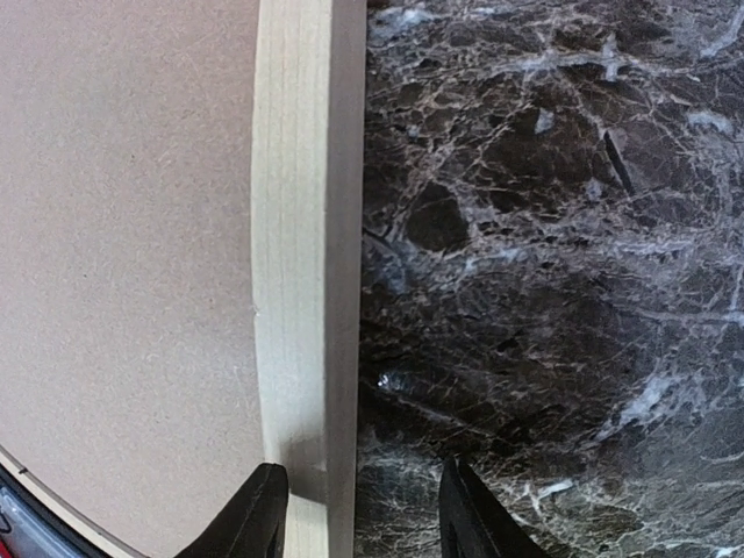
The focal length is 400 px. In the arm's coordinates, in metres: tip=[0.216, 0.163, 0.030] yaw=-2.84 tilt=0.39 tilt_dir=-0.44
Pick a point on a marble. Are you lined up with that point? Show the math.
Marble: at (553, 250)
Where the gripper would land: (384, 437)
Gap right in the image ≈ 0.043 m
Gap up in the image ≈ 0.059 m
Image right, in the arm's axes = (cos(yaw), sin(yaw)) = (cos(-2.84), sin(-2.84)) = (-0.955, -0.297)
Image up, in the arm's axes = (-sin(yaw), cos(yaw)) = (0.297, -0.955)
Move = gap right × image right + gap up × image up = 0.043 × (-0.955, -0.297) + 0.059 × (0.297, -0.955) = (-0.024, -0.069) m
Goal = tip + move = (0.216, 0.163) + (-0.024, -0.069) = (0.192, 0.094) m
Length of the move = √((-0.024)² + (-0.069)²) = 0.073 m
Lined up (within 0.02 m)? 0.073 ≥ 0.02, so no
